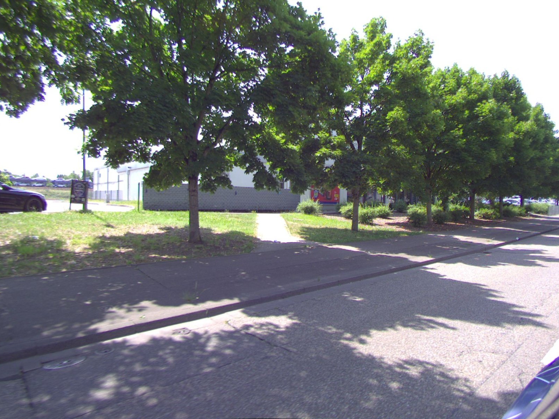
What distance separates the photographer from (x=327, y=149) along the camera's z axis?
11.5 meters

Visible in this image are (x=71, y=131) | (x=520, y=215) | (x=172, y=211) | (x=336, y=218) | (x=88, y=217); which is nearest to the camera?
(x=71, y=131)

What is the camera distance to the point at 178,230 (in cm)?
1208

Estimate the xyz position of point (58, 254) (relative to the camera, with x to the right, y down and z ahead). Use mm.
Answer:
(-4889, 948, 7499)

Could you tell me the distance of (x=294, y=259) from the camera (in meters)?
8.45

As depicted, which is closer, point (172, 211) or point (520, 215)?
point (172, 211)

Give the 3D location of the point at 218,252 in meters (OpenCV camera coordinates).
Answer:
(-1.59, 1.06, 8.90)

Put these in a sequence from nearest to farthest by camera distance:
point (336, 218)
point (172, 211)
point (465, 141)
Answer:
1. point (172, 211)
2. point (465, 141)
3. point (336, 218)

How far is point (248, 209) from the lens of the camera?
22457mm

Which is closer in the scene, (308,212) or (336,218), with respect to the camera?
(336,218)

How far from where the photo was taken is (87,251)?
8.00 meters

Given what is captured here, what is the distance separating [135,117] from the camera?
665 cm

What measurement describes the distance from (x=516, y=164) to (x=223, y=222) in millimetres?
19784

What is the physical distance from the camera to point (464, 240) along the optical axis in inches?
557

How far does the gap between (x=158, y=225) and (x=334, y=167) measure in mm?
7361

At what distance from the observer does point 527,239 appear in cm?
1689

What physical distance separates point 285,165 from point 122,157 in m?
5.35

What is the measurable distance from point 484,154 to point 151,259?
17.0m

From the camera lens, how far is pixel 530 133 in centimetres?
2203

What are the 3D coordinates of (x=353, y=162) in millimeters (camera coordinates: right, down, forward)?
(2534, -1585, 12107)

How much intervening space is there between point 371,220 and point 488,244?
682cm

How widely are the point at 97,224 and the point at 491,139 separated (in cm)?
1890

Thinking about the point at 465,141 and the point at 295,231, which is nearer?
the point at 295,231
